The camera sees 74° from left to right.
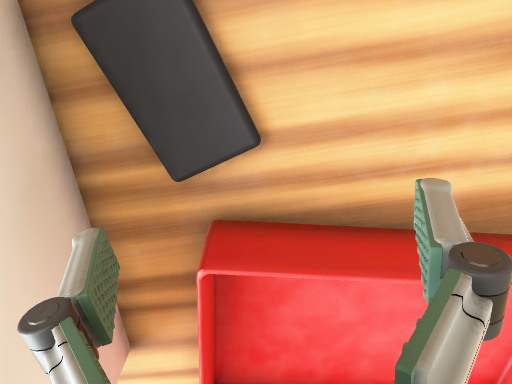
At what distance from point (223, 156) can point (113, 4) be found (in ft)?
0.502

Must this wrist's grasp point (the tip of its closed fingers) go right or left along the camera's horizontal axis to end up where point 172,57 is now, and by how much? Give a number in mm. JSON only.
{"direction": "left", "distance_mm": 72}

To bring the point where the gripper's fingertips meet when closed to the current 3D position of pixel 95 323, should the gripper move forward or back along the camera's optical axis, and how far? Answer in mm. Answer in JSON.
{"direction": "back", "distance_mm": 38}

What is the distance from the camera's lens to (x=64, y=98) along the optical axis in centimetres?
32.5

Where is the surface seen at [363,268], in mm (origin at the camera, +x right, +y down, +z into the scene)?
(98, 70, 314)

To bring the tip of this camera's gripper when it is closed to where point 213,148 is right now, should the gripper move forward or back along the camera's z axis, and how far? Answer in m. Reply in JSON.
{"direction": "forward", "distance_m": 0.169}

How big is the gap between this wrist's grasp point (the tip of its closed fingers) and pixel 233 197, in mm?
214

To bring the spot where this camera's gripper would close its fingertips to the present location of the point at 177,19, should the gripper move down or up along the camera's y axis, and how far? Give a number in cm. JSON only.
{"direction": "up", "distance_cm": 15.6}

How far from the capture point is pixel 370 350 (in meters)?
0.465

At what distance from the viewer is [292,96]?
12.69 inches

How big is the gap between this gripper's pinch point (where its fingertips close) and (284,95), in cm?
19.7

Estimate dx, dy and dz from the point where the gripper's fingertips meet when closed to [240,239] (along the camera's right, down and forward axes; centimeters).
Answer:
(-1.7, 3.2, 18.8)

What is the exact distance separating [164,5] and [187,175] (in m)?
0.148

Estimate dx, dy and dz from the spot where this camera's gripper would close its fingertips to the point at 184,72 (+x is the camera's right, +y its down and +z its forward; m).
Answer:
(-0.063, -0.119, 0.139)

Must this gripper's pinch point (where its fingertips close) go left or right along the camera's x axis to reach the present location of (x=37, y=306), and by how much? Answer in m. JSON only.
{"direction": "left", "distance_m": 0.072}

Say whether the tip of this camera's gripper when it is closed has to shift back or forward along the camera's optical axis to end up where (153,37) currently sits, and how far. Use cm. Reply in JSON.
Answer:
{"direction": "forward", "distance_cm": 12.7}

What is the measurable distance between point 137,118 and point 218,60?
0.091 m

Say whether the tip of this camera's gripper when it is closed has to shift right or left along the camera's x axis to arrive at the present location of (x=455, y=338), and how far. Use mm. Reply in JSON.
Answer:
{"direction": "right", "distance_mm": 47}

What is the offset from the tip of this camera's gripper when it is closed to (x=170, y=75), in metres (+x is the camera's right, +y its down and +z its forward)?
(-0.075, -0.117, 0.140)

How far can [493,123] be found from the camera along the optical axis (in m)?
0.332
